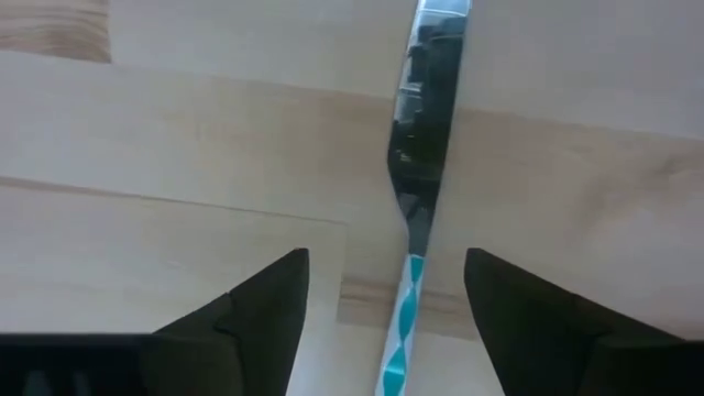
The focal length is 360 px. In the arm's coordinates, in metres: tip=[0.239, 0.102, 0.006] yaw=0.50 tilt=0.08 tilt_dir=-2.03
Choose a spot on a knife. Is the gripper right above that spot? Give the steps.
Knife: at (413, 238)
Going straight down, the gripper lands at: (387, 231)
Gap right in the picture ≈ 0.009 m
Gap up in the picture ≈ -0.003 m
Picture right, in the arm's axes = (cos(yaw), sin(yaw)) = (cos(0.50), sin(0.50)) = (0.878, 0.479)
Picture up, in the arm's axes = (-sin(yaw), cos(yaw)) = (-0.479, 0.878)
Move = gap right * picture right + gap up * picture up = 0.009 * (0.878, 0.479) + (-0.003) * (-0.479, 0.878) = (0.009, 0.002) m
Target = tip + move = (0.239, 0.102) + (0.009, 0.002) = (0.248, 0.104) m
Length of the move = sqrt(0.009^2 + 0.002^2) = 0.009 m
Lined up (within 0.02 m)? 0.009 < 0.02, so yes
